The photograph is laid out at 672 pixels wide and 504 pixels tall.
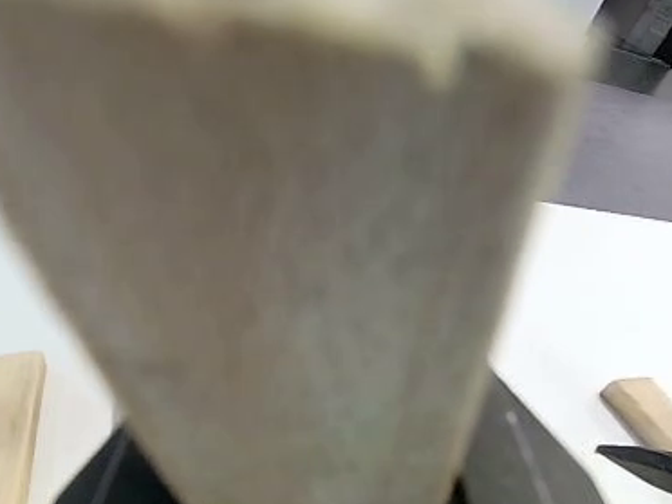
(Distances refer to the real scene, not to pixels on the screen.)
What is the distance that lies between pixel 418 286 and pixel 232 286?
0.013 metres

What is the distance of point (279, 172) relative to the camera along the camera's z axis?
3.4 cm

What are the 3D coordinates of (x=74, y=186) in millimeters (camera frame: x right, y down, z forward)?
(-17, -4, 34)

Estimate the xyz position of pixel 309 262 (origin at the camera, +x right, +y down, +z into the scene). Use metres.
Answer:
(-0.002, 0.001, 0.038)

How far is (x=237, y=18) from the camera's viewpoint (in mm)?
29

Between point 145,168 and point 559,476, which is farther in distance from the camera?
point 559,476

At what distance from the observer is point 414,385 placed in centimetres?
4.7

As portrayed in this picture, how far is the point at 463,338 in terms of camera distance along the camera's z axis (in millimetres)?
44

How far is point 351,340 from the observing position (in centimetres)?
4.2

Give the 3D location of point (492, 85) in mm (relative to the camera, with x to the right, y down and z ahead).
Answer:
(9, -9, 32)

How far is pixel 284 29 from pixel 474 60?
1.0 centimetres

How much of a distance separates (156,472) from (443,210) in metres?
0.042

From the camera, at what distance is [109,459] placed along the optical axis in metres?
0.058

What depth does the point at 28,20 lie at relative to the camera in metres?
0.029

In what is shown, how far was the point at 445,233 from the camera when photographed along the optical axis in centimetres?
3.8

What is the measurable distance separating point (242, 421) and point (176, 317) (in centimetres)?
1.3

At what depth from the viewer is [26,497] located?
217 millimetres

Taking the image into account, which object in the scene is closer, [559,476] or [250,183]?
[250,183]
